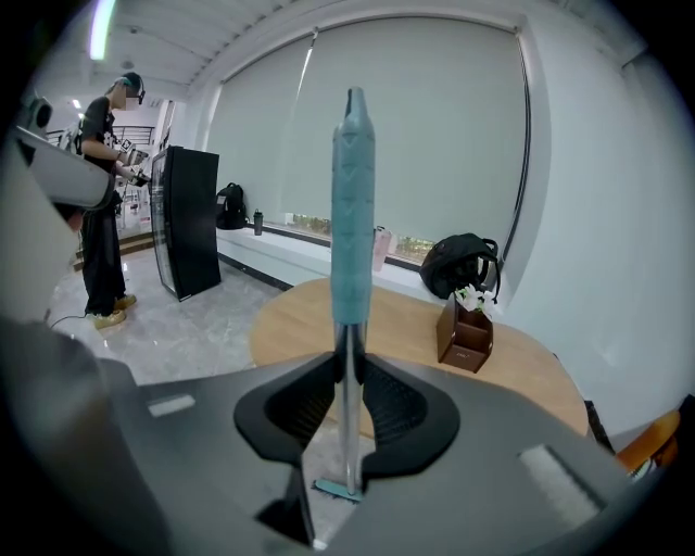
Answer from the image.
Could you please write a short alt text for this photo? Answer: A gripper holds a teal-handled tool upright in a bright room.
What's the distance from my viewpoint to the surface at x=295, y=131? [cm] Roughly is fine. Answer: 104 centimeters or so.
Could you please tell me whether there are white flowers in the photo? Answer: Yes, there are white flowers by the brown box on the table.
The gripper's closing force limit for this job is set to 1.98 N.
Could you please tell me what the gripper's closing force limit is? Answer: The gripper's closing force limit is 1.98 N.
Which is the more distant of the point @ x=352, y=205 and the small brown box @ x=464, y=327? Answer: My answer is the small brown box.
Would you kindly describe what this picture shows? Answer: A fisheye view shows a black gripper holding a tool with a teal handle and metal shaft, with a wooden table, covered windows, bags and a person beside a black cabinet in the background.
